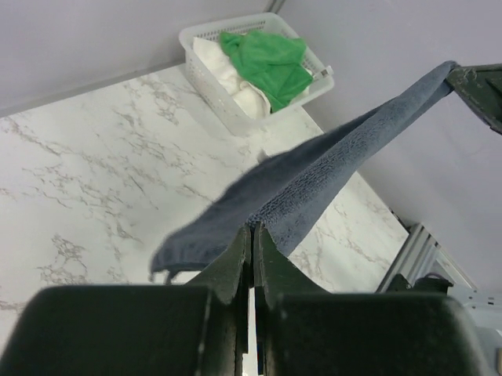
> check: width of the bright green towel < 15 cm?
No
